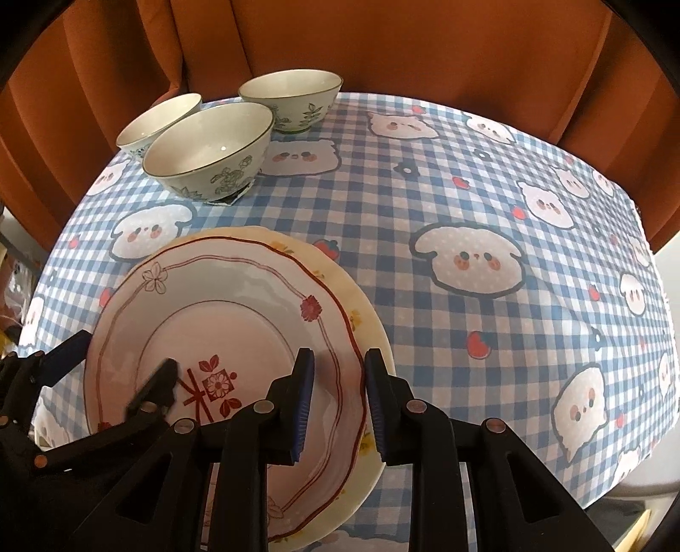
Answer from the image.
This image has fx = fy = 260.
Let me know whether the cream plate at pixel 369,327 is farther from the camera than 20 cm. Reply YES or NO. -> NO
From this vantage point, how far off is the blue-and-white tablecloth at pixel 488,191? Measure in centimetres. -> 25.4 cm
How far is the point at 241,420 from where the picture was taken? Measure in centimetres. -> 6.7 cm
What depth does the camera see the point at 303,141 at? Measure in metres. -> 0.280 m
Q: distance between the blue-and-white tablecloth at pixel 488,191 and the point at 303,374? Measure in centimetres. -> 28.9 cm
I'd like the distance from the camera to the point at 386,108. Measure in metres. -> 0.334 m
